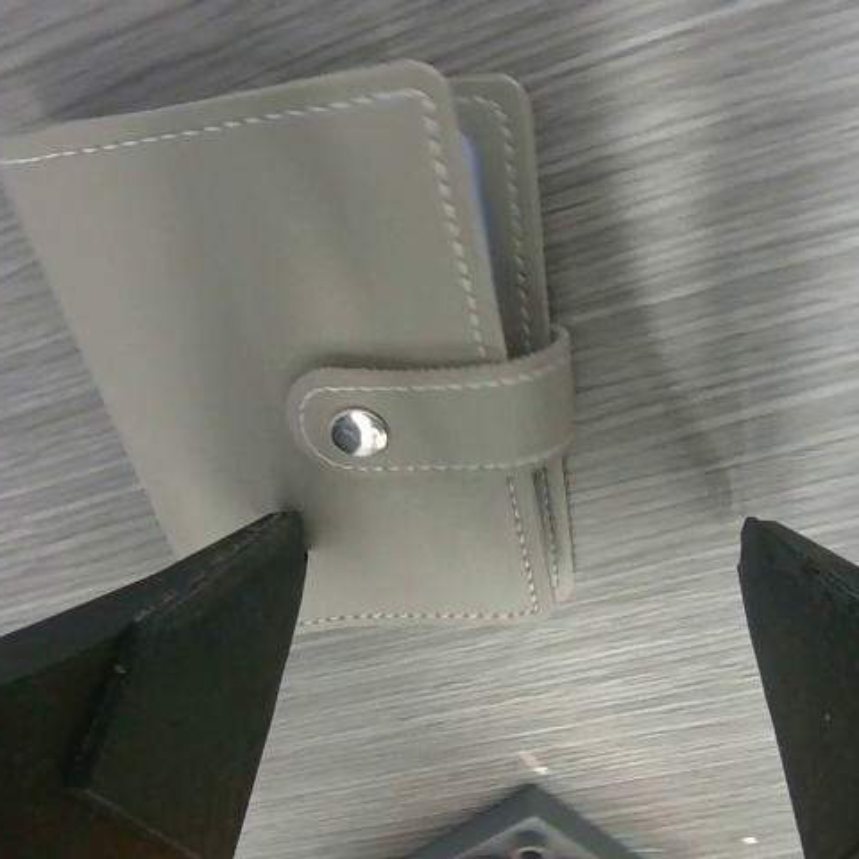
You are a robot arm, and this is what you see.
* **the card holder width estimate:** 7.9 cm
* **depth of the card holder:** 11.4 cm
